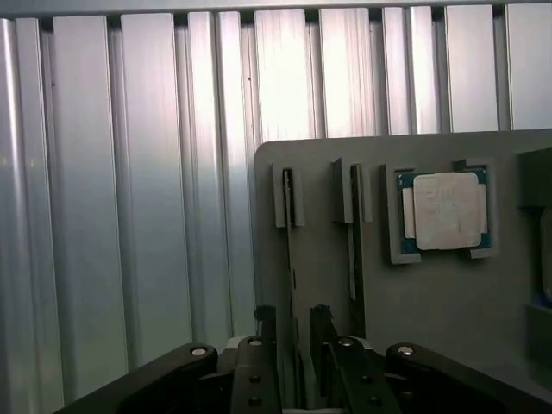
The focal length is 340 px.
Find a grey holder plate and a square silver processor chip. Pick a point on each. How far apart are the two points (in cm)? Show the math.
Grey holder plate: pixel (453, 304), depth ~ 20.5 cm
Square silver processor chip: pixel (447, 197), depth ~ 19.1 cm
Offset in the image plane ~ 6.5 cm
Depth offset = 20.5 - 19.1 = 1.4 cm
Total distance = sqrt(offset in the image plane**2 + depth offset**2) = sqrt(6.5**2 + 1.4**2) = 6.6 cm
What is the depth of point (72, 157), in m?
0.202
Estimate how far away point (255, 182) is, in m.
0.205
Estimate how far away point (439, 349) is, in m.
0.205
